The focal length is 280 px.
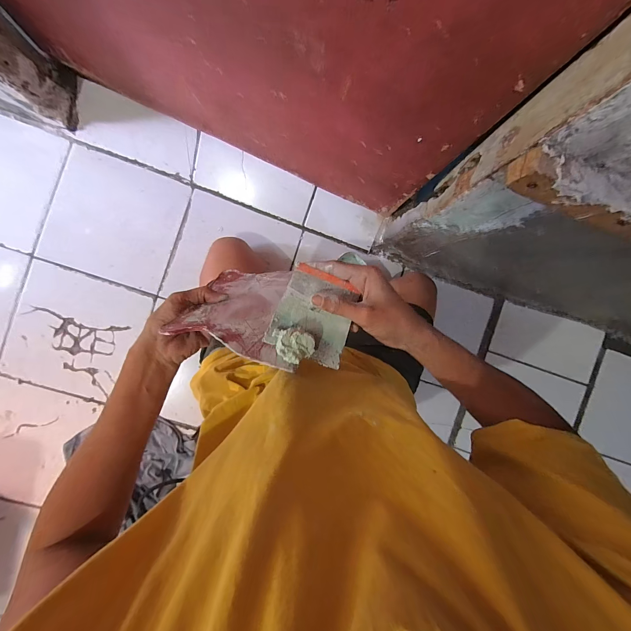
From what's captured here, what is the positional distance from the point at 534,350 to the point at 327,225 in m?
0.740

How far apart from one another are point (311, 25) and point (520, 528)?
509 millimetres

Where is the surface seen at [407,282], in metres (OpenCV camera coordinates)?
(0.217, -0.078, 0.668)

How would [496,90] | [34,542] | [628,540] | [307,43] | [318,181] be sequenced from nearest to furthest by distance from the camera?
[628,540], [34,542], [496,90], [307,43], [318,181]

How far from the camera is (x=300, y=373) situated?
36.3 centimetres

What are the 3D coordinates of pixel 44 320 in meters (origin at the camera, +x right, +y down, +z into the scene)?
(-0.666, 0.011, 0.696)

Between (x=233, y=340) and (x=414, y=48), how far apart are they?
0.356m

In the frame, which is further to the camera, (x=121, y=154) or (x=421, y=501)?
(x=121, y=154)

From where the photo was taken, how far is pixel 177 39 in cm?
41.9

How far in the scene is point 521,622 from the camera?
0.141m

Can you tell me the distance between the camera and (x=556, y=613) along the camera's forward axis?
150 millimetres

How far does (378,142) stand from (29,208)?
85.4 centimetres

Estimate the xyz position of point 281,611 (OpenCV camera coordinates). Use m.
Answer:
(-0.017, 0.147, 0.141)

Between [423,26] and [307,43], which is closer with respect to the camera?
[423,26]

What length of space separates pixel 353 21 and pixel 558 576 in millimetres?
490

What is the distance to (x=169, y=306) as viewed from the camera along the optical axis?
31.5 centimetres

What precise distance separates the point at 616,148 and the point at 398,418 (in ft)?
1.016

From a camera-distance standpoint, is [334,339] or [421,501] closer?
[421,501]

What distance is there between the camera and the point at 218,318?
11.90 inches

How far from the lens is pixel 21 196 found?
27.86 inches

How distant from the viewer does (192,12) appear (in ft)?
1.222

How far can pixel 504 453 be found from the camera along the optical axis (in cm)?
29.3

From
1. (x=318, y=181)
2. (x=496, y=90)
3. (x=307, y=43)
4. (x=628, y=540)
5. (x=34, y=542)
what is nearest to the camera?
(x=628, y=540)
